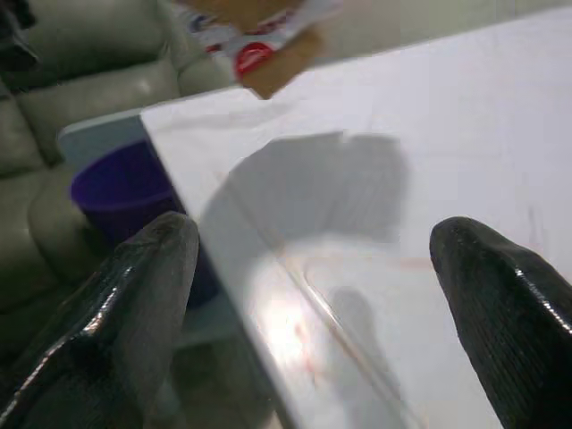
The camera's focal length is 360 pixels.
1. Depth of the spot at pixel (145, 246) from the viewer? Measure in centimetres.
Approximately 7.4 centimetres.
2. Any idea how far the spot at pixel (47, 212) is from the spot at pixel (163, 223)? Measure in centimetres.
Approximately 98.0 centimetres.
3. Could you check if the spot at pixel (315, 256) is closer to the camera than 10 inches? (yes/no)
Yes.
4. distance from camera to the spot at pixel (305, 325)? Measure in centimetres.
Approximately 15.3 centimetres.
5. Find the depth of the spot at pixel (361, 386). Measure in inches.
Approximately 5.0 inches.
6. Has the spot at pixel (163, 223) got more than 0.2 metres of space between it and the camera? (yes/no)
No.
